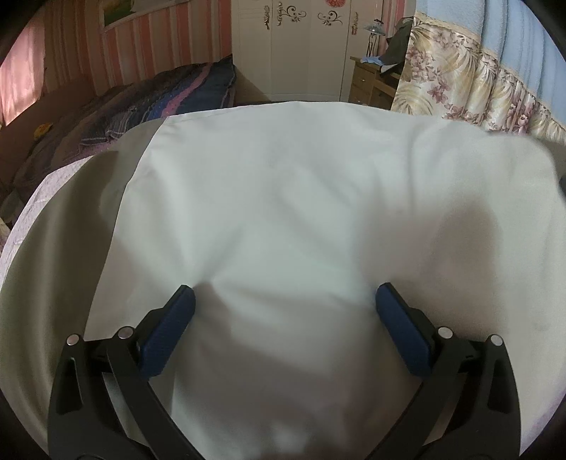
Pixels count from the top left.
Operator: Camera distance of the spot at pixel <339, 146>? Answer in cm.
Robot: 15.4 centimeters
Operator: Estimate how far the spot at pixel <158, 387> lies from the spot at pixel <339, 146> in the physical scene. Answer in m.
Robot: 0.196 meters
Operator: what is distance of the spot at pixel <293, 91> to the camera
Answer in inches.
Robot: 81.4 inches
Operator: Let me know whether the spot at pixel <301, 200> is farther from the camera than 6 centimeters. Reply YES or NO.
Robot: YES
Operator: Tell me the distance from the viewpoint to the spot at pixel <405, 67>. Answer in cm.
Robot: 29.2 centimeters
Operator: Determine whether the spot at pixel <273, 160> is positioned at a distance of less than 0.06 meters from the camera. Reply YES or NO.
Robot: NO
